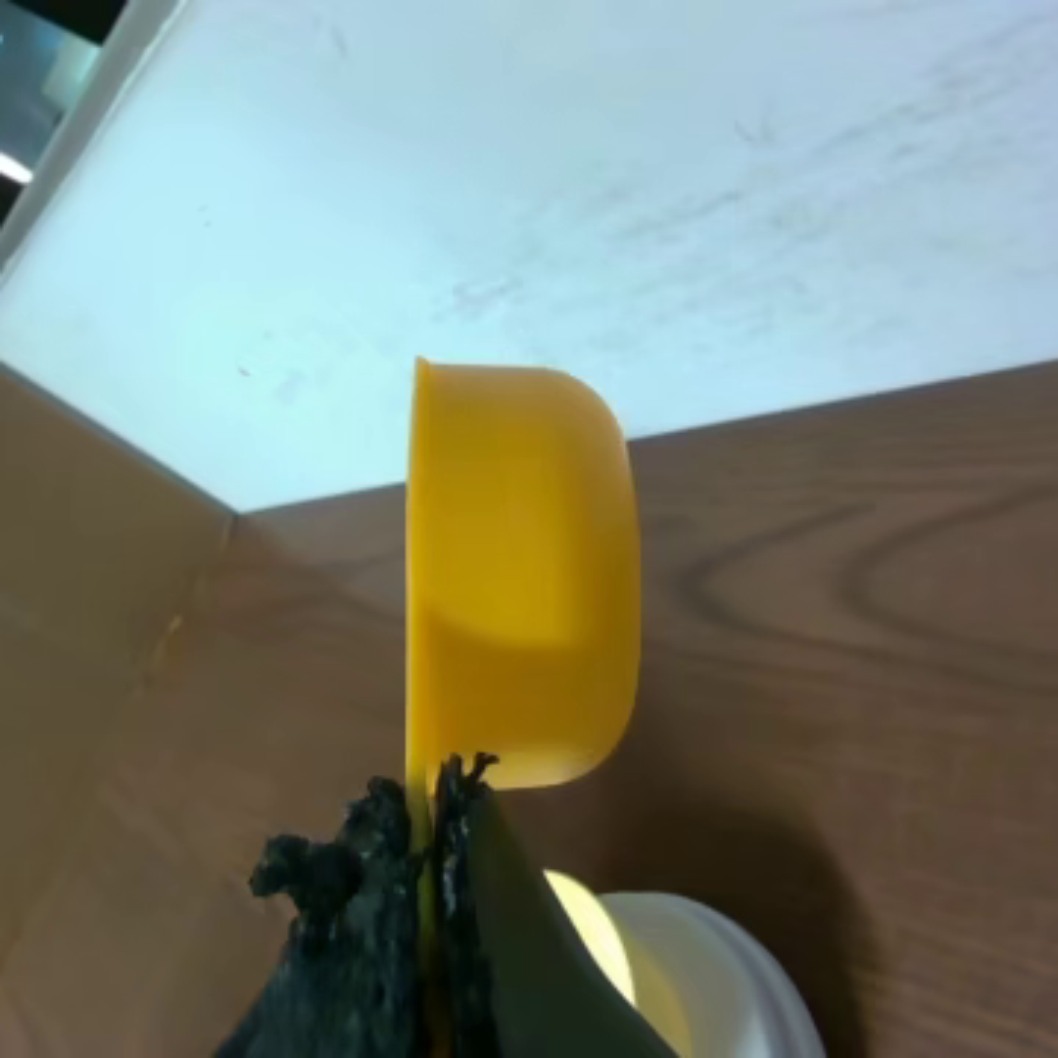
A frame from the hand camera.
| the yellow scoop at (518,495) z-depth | 11.1cm |
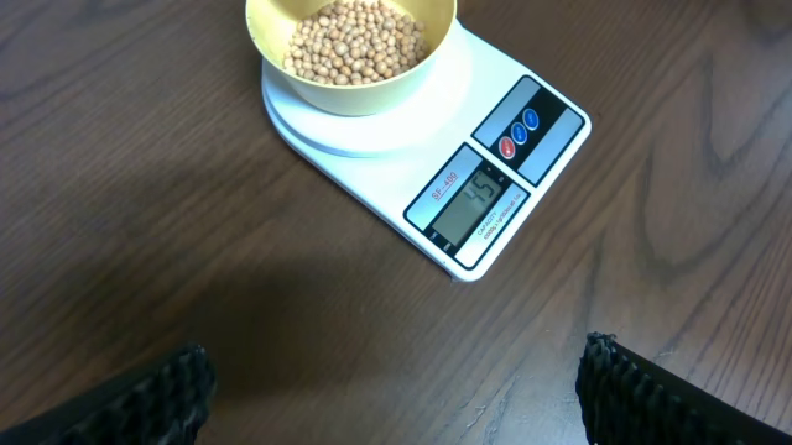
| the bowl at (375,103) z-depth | 23.0cm |
